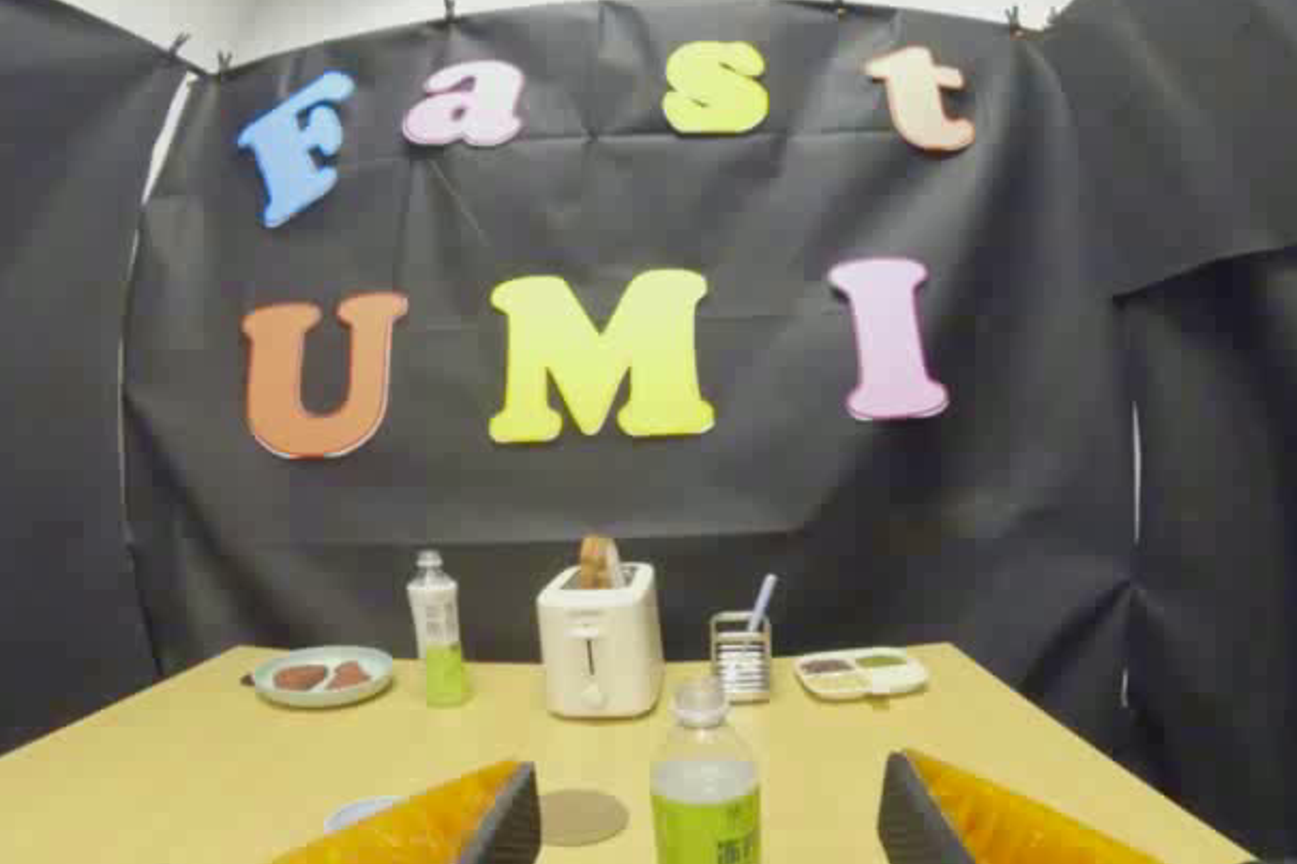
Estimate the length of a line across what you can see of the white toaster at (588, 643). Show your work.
Actual size ~ 13.6 cm
Edges: (540, 647), (662, 637)
Size in the image = sqrt((662 - 540)**2 + (647 - 637)**2) = 122 px
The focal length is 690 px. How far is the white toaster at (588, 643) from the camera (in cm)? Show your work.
Depth = focal length * actual size / size in the image = 690 * 13.6 / 122 = 76.9 cm
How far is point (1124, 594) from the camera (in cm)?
104.3
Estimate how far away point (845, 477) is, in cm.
105.4
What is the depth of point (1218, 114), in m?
0.675
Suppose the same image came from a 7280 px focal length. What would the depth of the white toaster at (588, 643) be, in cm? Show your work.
Depth = focal length * actual size / size in the image = 7280 * 13.6 / 122 = 811.5 cm
